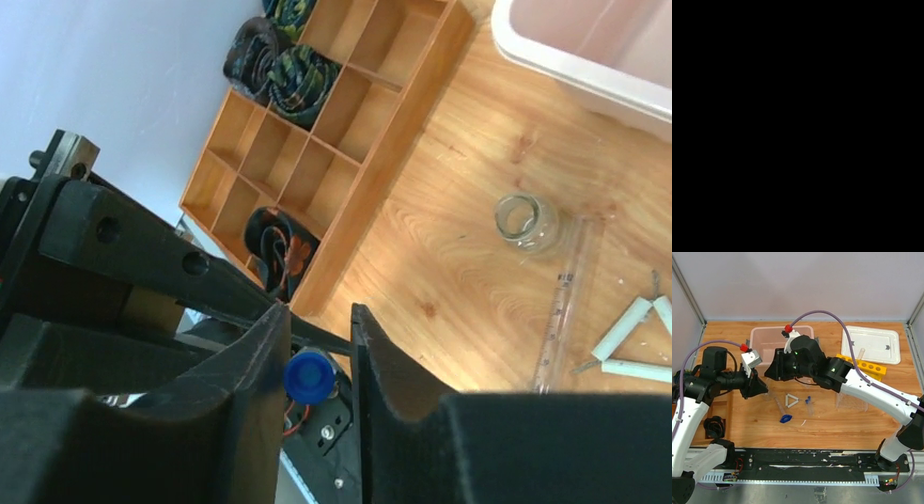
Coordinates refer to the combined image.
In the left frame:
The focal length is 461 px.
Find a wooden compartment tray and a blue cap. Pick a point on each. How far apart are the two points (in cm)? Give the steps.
Wooden compartment tray: at (318, 140), depth ~ 49.0 cm
Blue cap: at (308, 376), depth ~ 12.9 cm
Difference across the image ~ 15.6 cm
Depth difference = 49.0 - 12.9 = 36.1 cm
Distance = sqrt(difference across the image**2 + depth difference**2) = sqrt(15.6**2 + 36.1**2) = 39.3 cm
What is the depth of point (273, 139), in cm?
56.9
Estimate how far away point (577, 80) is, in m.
0.246
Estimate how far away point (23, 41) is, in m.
0.443
